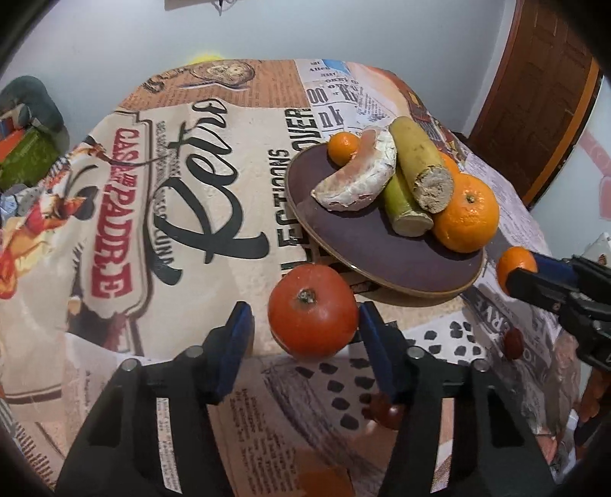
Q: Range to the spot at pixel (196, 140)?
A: That's 22 centimetres.
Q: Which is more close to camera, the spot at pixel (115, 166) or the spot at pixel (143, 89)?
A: The spot at pixel (115, 166), it seems.
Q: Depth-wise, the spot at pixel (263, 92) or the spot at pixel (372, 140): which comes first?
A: The spot at pixel (372, 140) is nearer.
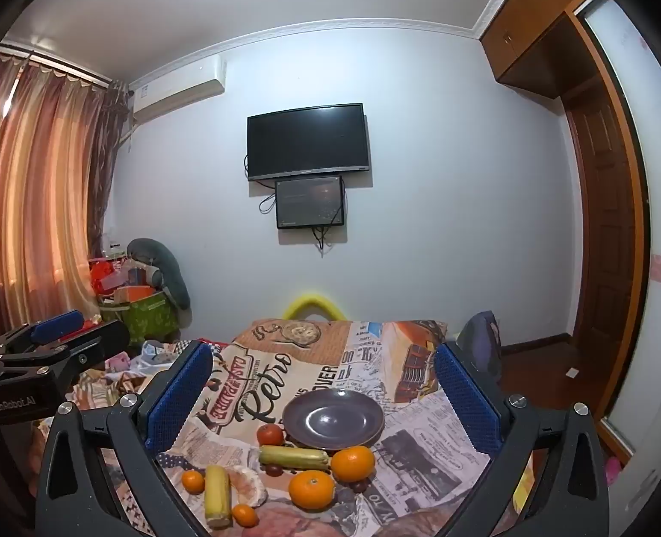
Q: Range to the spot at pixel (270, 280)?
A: That's 162 centimetres.
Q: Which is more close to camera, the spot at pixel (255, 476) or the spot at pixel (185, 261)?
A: The spot at pixel (255, 476), it seems.
